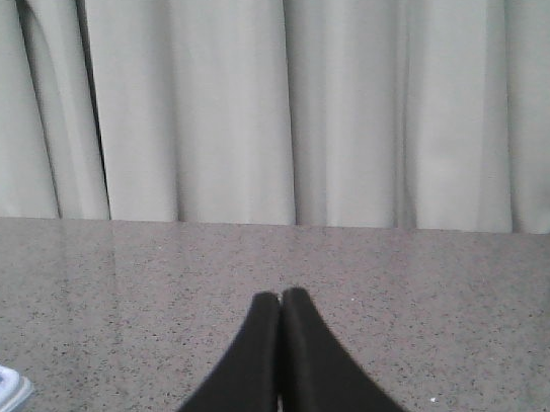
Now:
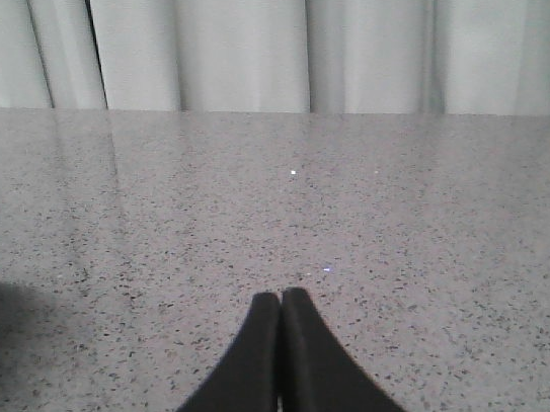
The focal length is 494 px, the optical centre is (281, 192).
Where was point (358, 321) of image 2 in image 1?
out of view
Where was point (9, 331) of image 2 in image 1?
out of view
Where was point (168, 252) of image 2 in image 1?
[170, 393]
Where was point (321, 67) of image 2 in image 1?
[306, 185]
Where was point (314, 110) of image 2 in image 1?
[299, 223]
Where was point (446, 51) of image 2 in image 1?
[415, 174]
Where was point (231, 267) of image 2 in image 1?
hidden
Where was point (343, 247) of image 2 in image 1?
hidden
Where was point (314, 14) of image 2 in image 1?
[299, 141]
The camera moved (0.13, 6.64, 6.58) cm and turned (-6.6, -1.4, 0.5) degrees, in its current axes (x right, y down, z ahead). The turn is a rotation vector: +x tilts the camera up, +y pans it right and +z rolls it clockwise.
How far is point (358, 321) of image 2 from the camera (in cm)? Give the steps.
In image 1: out of view, so can't triangulate
Depth by eye ≈ 25.1 cm
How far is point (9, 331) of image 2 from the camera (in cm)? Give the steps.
In image 1: out of view, so can't triangulate
Depth by eye ≈ 24.8 cm
